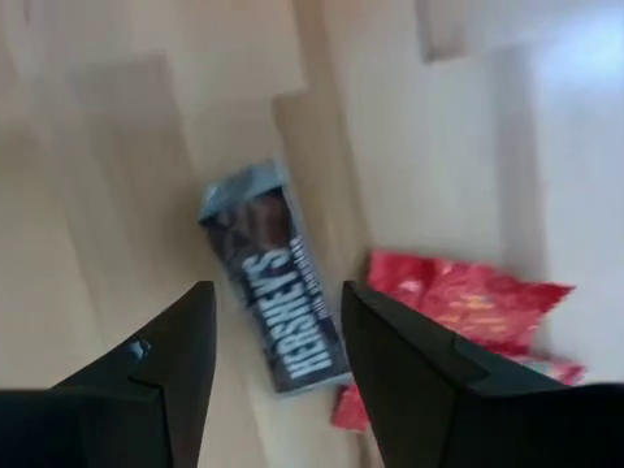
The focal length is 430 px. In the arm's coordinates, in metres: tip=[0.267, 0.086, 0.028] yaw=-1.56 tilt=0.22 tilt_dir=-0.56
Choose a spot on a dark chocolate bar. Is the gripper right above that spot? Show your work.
Dark chocolate bar: at (274, 295)
Spot straight below the gripper: (276, 277)
Error right in the image: about 0.000 m
Error up in the image: about -0.006 m
Image right, in the arm's axes = (cos(yaw), sin(yaw)) = (cos(-1.56), sin(-1.56)) = (0.011, -1.000)
Image up, in the arm's axes = (-sin(yaw), cos(yaw)) = (1.000, 0.011)
Move = error right * image right + error up * image up = 0.000 * (0.011, -1.000) + (-0.006) * (1.000, 0.011) = (-0.006, 0.000) m
Goal = tip + move = (0.267, 0.086) + (-0.006, 0.000) = (0.261, 0.086) m
Length of the move = sqrt((-0.006)^2 + 0.000^2) = 0.006 m
Lined up (within 0.02 m)? 0.006 < 0.02, so yes
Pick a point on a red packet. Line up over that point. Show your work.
Red packet: at (459, 310)
Spot straight below the gripper: (276, 277)
Error right in the image: about 0.074 m
Error up in the image: about -0.020 m
Image right, in the arm's axes = (cos(yaw), sin(yaw)) = (cos(-1.56), sin(-1.56)) = (0.011, -1.000)
Image up, in the arm's axes = (-sin(yaw), cos(yaw)) = (1.000, 0.011)
Move = error right * image right + error up * image up = 0.074 * (0.011, -1.000) + (-0.020) * (1.000, 0.011) = (-0.019, -0.074) m
Goal = tip + move = (0.267, 0.086) + (-0.019, -0.074) = (0.248, 0.012) m
Length of the move = sqrt((-0.019)^2 + (-0.074)^2) = 0.076 m
Lined up to begin with (within 0.02 m)? 0.076 >= 0.02, so no
